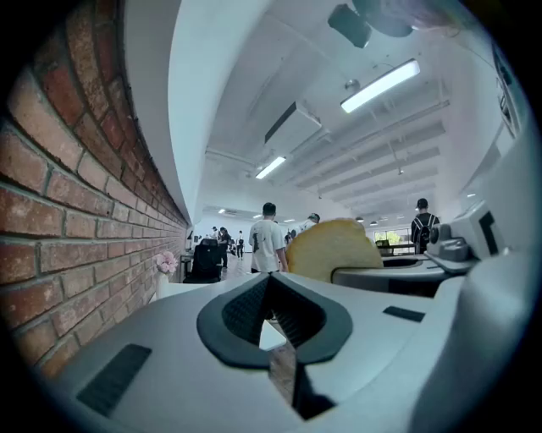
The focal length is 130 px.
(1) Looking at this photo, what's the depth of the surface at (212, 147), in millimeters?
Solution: 2247
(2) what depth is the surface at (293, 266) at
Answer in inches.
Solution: 5.9
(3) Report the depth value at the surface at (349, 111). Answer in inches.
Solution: 52.5
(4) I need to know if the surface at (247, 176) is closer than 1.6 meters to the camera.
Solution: no
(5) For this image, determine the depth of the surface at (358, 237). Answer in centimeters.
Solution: 12.4
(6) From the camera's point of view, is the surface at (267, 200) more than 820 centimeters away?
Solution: no
